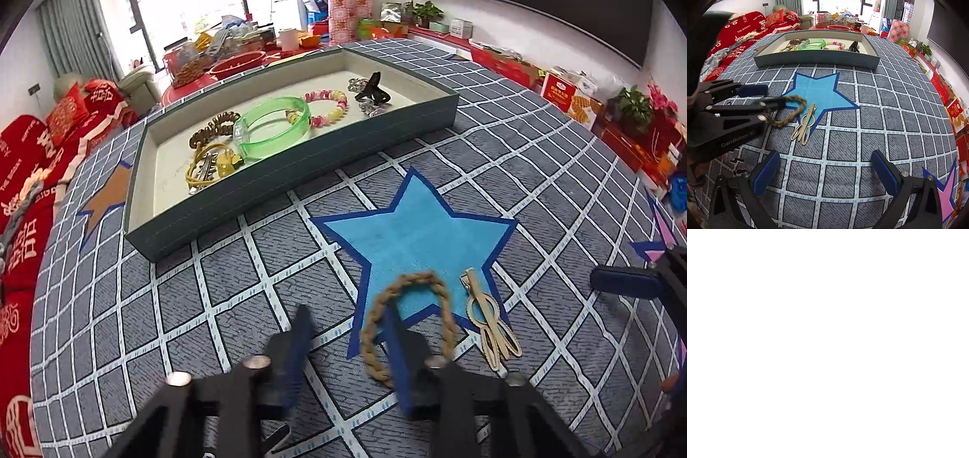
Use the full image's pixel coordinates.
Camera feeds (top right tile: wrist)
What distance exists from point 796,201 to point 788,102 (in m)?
0.135

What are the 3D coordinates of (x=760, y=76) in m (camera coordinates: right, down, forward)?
(-0.142, -0.097, 0.196)

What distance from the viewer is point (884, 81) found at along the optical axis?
0.601 ft

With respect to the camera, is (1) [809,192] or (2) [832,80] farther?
(2) [832,80]

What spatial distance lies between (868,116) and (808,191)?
0.121 meters

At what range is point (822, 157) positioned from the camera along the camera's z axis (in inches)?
4.59

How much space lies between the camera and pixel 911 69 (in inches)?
9.07

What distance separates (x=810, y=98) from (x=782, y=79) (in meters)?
0.079

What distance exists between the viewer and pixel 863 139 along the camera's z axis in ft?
0.417

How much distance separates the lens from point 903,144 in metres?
0.120

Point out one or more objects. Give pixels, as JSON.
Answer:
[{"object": "pink star", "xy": [946, 192]}]

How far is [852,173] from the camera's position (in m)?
0.106

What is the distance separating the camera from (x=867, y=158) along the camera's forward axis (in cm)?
11.4

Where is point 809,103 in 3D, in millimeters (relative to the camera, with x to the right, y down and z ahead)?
(-23, -25, 155)

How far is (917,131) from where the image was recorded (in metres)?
0.130

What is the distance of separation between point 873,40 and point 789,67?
380 millimetres

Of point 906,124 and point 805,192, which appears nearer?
point 805,192

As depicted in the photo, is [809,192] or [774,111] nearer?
[809,192]
